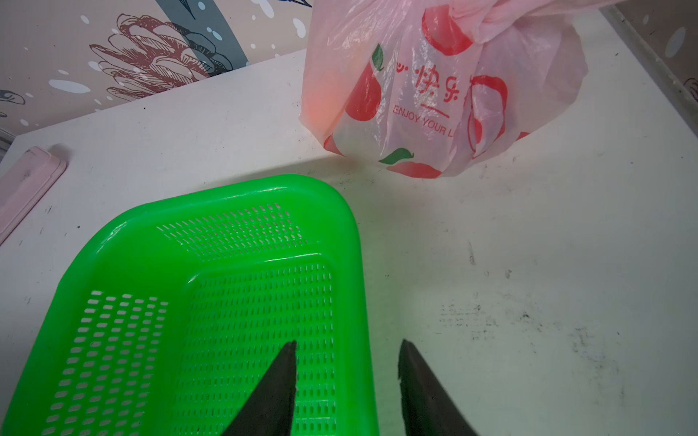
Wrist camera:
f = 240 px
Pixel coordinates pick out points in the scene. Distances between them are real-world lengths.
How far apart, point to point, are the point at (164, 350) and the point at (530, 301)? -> Roughly 366 mm in a straight line.
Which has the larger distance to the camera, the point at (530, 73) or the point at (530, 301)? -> The point at (530, 301) is further away.
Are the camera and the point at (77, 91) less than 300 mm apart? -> No.
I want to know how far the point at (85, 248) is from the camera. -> About 228 mm from the camera.
